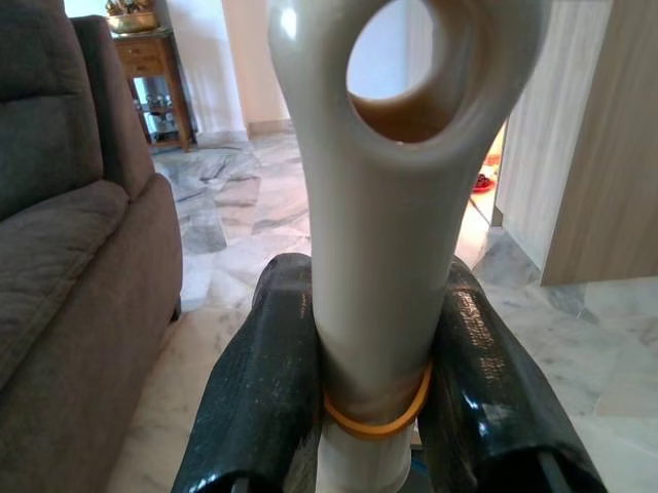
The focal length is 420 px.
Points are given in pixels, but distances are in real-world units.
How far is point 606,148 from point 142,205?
117.4cm

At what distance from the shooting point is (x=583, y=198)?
116.8 cm

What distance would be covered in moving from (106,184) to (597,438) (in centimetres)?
119.4

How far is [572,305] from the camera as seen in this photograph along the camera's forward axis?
1259 millimetres

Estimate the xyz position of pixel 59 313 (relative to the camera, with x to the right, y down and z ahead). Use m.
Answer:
(-0.436, 0.110, 0.665)

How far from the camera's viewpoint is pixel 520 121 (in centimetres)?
140.2

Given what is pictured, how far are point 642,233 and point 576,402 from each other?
0.60m

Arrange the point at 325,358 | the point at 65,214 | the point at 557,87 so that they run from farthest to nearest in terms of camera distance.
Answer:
the point at 557,87
the point at 65,214
the point at 325,358

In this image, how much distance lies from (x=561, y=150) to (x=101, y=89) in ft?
3.91

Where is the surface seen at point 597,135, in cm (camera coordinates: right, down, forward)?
(67.7, -28.0, 106.2)

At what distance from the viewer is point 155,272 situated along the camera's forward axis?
1009 mm

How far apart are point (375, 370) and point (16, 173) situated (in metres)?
1.01

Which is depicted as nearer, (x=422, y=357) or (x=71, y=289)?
(x=422, y=357)

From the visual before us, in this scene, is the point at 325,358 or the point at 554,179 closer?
the point at 325,358

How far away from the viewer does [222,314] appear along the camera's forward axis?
1.35 m

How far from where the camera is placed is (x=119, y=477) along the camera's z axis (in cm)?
90.1

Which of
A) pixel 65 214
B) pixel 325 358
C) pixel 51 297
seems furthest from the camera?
pixel 65 214

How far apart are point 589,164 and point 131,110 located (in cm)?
117.7

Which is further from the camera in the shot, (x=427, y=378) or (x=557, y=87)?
(x=557, y=87)

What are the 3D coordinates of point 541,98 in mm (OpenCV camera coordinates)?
(634, -445, 1262)

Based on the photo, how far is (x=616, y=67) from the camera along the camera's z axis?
0.97 m

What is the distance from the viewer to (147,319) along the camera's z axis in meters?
0.95

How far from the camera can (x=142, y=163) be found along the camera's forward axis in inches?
40.64
